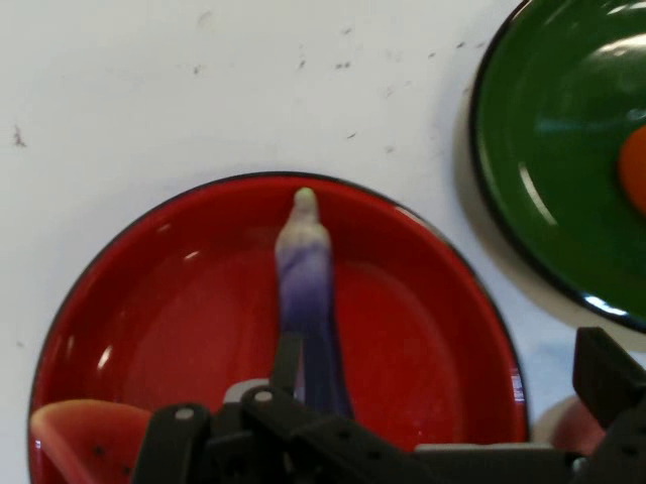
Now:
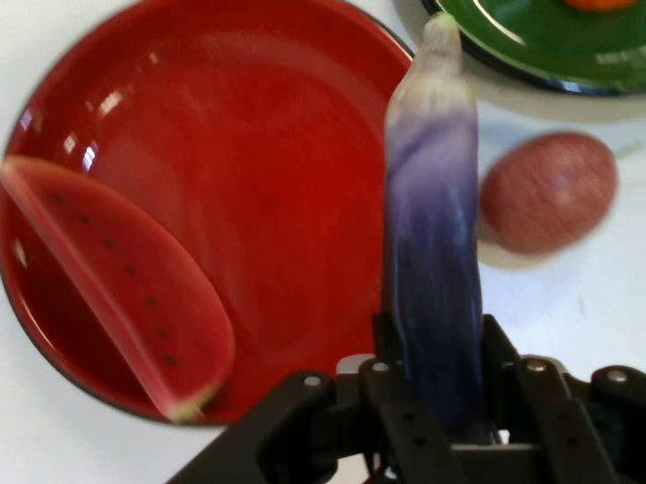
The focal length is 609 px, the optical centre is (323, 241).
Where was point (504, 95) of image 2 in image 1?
[576, 315]
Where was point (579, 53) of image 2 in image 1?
out of view
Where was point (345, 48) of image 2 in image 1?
[406, 255]
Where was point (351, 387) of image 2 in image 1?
on the gripper
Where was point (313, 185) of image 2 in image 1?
[362, 394]
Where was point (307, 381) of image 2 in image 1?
on the gripper
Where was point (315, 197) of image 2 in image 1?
[363, 409]
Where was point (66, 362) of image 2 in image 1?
out of view
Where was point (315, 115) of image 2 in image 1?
[369, 316]
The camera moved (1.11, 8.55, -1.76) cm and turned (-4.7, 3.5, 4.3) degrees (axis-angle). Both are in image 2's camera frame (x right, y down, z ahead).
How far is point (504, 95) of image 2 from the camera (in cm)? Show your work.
In image 1: (576, 315)
Lens distortion: small
Without the rotation = (576, 315) rotated by (4.7, -3.5, -4.3) degrees = (535, 246)
Shift in y = 246 - 95 = 151 px
Pixels from centre = 246 - 241 = 5 px
Depth = (focal length * move down - pixels from centre * move ahead) / shift = (609 * 8.55 - 5 * (-1.76)) / 151 = (5206.95 - (-8.8)) / 151 = 5215.75 / 151 = 34.5 cm
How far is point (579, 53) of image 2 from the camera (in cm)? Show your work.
In image 1: out of view, so can't triangulate
Depth by eye: about 34.1 cm
